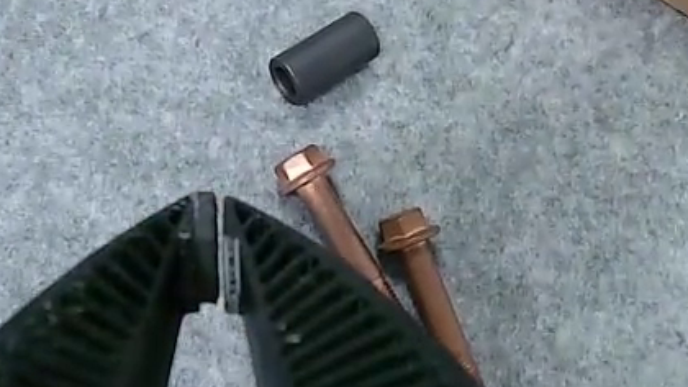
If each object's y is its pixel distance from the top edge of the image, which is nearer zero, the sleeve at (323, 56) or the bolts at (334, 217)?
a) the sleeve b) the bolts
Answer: a
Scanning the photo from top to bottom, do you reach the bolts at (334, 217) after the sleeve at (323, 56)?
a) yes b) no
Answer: a
